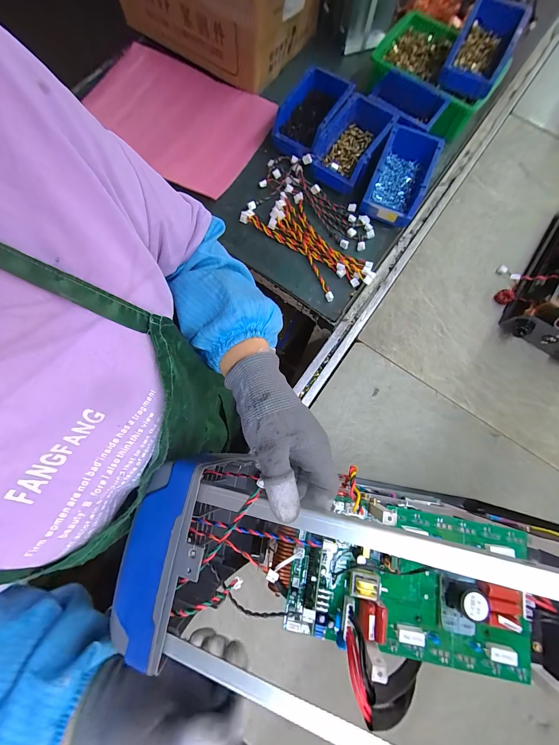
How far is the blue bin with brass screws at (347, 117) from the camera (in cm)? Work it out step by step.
Edge pixels: (374, 99), (325, 186)
Actual span ≈ 20.8 cm
Apparent span = √((374 − 325)² + (186 − 99)²) = 100 px
Focal length ≈ 280 px
Distance from the camera = focal length × actual span / apparent span = 280 × 20.8 / 100 = 58.2 cm
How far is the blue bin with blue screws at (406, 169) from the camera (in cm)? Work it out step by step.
Edge pixels: (421, 131), (382, 222)
Actual span ≈ 19.7 cm
Apparent span = √((421 − 382)² + (222 − 131)²) = 99 px
Distance from the camera = focal length × actual span / apparent span = 280 × 19.7 / 99 = 55.7 cm
